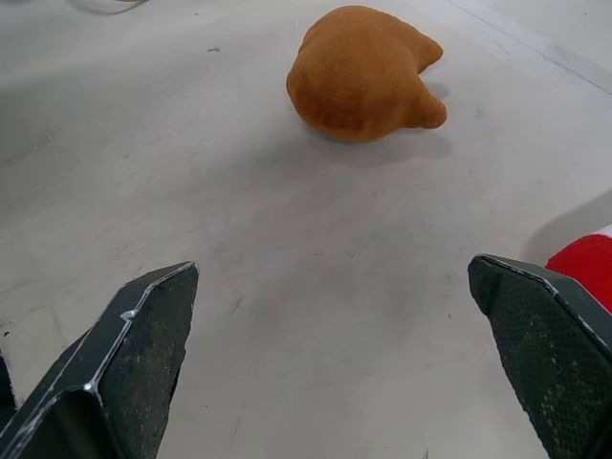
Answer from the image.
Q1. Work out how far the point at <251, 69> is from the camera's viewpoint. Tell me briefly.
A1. The depth of the point at <251, 69> is 256 millimetres.

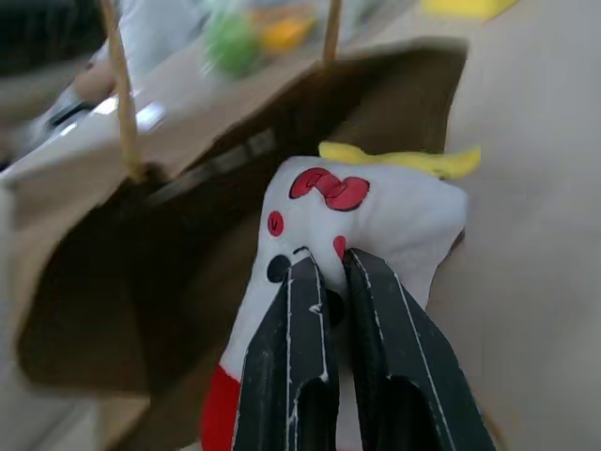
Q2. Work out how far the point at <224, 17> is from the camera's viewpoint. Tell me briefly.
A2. The depth of the point at <224, 17> is 403 millimetres.

